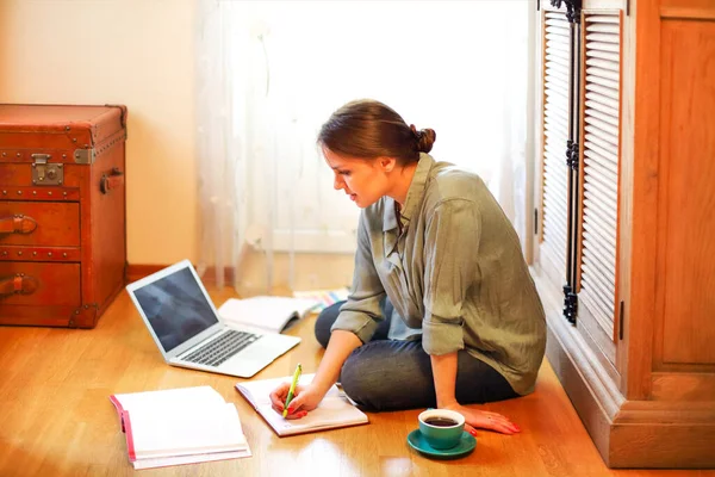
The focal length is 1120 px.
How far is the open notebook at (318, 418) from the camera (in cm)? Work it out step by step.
Endpoints: (236, 384), (368, 421)
True span ≈ 29.9 cm
Apparent span = √((368 - 236)² + (421 - 384)²) = 137 px
Distance from the camera = focal length × true span / apparent span = 1120 × 29.9 / 137 = 244.4 cm
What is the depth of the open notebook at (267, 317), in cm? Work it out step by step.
Endpoints: (217, 309), (306, 314)
True span ≈ 25.2 cm
Apparent span = √((306 - 217)² + (314 - 309)²) = 89 px
Distance from the camera = focal length × true span / apparent span = 1120 × 25.2 / 89 = 317.1 cm
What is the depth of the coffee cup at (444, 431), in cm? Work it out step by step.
Endpoints: (418, 429), (464, 429)
True span ≈ 9.2 cm
Apparent span = 464 - 418 = 46 px
Distance from the camera = focal length × true span / apparent span = 1120 × 9.2 / 46 = 224.0 cm
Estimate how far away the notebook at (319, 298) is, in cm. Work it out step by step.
Endpoints: (293, 297), (349, 292)
True span ≈ 17.0 cm
Apparent span = √((349 - 293)² + (297 - 292)²) = 56 px
Distance from the camera = focal length × true span / apparent span = 1120 × 17.0 / 56 = 340.0 cm
